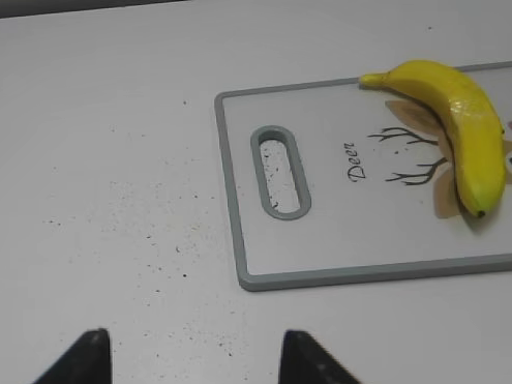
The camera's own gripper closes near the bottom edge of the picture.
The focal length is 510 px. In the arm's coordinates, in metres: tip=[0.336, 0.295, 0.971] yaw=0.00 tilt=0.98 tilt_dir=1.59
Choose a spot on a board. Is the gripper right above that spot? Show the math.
Board: at (338, 238)
Where the gripper would land: below the picture
Error right in the picture ≈ 0.107 m
Error up in the picture ≈ 0.181 m
Picture right, in the arm's axes = (cos(yaw), sin(yaw)) = (cos(0.00), sin(0.00)) = (1.000, 0.000)
Picture up, in the arm's axes = (-sin(yaw), cos(yaw)) = (0.000, 1.000)
Move = error right × picture right + error up × picture up = 0.107 × (1.000, 0.000) + 0.181 × (0.000, 1.000) = (0.107, 0.181) m
Goal = tip + move = (0.336, 0.295) + (0.107, 0.181) = (0.443, 0.476) m
Length of the move = √(0.107² + 0.181²) = 0.210 m
Lined up (within 0.02 m)? 0.210 ≥ 0.02, so no
